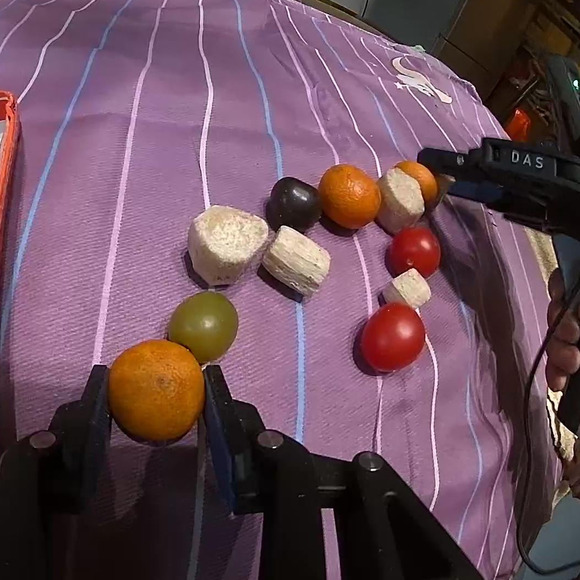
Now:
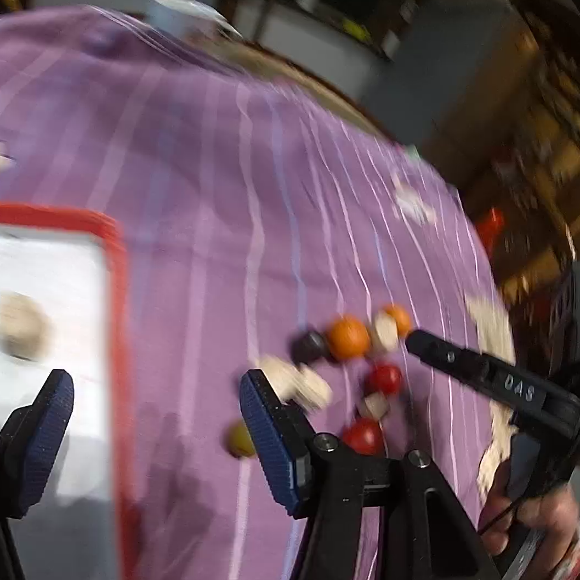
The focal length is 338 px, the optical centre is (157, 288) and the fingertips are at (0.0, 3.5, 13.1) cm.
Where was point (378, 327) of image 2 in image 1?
[394, 186]
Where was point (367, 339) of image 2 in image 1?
[379, 197]
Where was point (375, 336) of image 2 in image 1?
[391, 197]
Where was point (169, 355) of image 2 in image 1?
[87, 229]
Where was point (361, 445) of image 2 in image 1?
[391, 344]
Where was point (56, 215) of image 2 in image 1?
out of view
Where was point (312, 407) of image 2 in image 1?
[304, 283]
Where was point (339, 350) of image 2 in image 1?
[339, 209]
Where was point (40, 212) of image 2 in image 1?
out of view
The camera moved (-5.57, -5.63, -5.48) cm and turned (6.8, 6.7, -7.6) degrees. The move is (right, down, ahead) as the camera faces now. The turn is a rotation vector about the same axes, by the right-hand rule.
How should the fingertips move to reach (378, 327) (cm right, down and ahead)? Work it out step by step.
In image 1: (394, 186)
Lens distortion: too large to triangulate
Depth ≈ 23.1 cm
Right of the camera ≈ 18.1 cm
Down from the camera ≈ 3.2 cm
Offset = (right, down, depth) − fingertips = (18.1, 3.2, 23.1) − (0.0, 3.5, 13.1) = (18.1, -0.3, 10.0) cm
Between the fingers? no
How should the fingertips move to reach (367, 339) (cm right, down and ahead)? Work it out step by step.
In image 1: (379, 197)
Lens distortion: too large to triangulate
Depth ≈ 22.0 cm
Right of the camera ≈ 16.1 cm
Down from the camera ≈ 3.9 cm
Offset = (right, down, depth) − fingertips = (16.1, 3.9, 22.0) − (0.0, 3.5, 13.1) = (16.1, 0.4, 8.9) cm
Between the fingers? no
